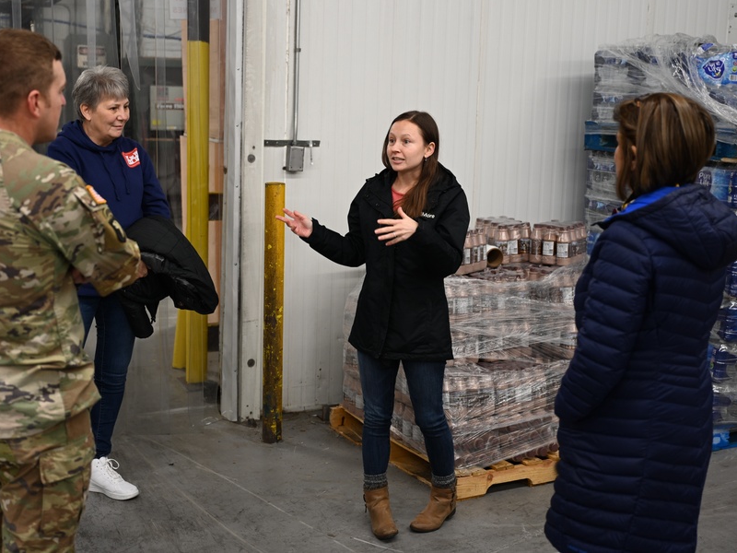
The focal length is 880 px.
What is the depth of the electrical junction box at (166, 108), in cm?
463.7
